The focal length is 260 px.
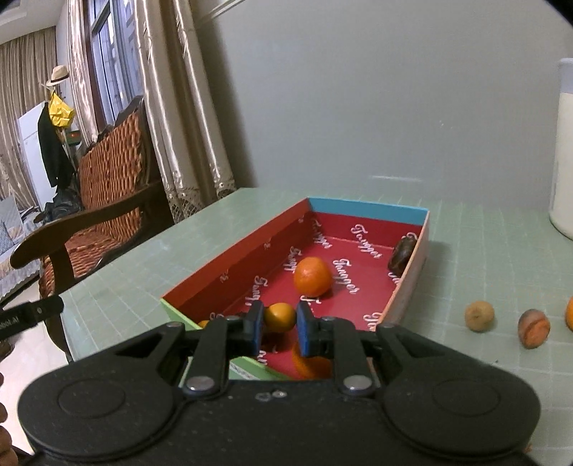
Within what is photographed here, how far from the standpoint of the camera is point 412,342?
0.07 meters

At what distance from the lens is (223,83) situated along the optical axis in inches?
25.31

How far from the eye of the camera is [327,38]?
1.392 ft

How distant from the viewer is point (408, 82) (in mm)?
382

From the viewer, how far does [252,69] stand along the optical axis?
1.866ft

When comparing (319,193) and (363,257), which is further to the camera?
(319,193)

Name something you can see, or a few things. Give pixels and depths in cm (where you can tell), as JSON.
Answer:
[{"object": "small orange fruit", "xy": [280, 317]}, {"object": "red box", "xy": [239, 266], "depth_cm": 28.0}]

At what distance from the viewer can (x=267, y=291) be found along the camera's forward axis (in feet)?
0.94

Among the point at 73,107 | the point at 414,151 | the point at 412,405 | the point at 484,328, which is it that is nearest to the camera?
the point at 412,405

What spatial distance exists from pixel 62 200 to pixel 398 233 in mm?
2269

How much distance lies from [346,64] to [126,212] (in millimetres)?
697

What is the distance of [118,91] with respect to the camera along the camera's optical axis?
1.51m

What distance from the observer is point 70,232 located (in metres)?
0.56

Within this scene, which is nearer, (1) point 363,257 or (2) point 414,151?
(1) point 363,257

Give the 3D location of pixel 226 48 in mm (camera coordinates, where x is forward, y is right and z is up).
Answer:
(575, -148, 535)

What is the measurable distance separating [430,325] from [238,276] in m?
0.20

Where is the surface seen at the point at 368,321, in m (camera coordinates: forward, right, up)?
(0.221, 0.078, -0.069)

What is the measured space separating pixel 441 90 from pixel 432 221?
24.5 centimetres
